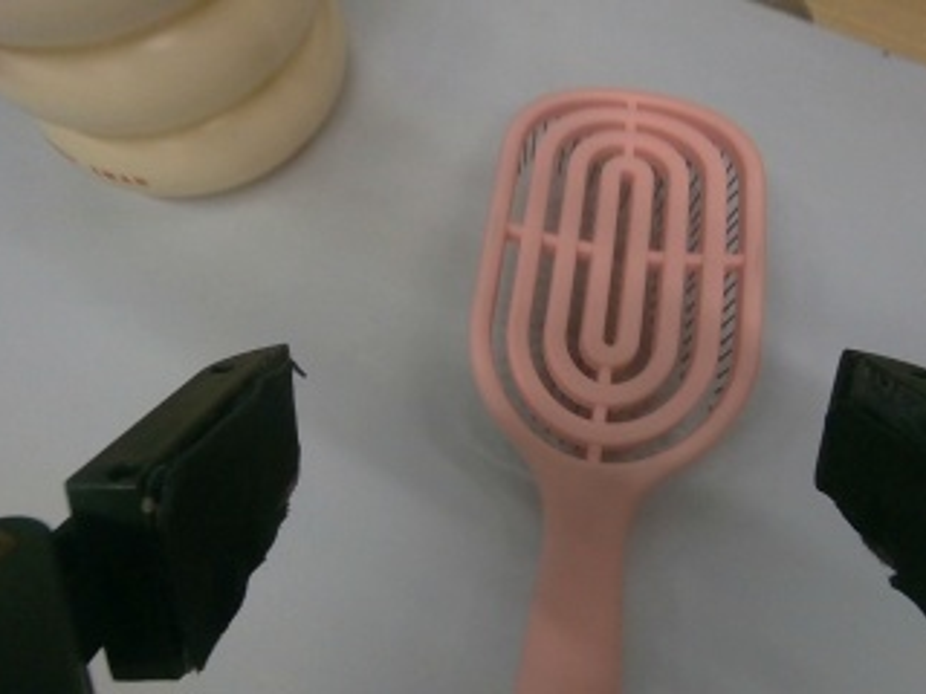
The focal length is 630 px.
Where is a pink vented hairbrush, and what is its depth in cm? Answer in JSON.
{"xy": [620, 276], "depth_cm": 16.6}
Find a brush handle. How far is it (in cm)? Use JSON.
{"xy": [574, 643], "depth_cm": 14.4}
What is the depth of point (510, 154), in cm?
17.2
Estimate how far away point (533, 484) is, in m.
0.179
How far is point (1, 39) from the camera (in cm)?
13.8
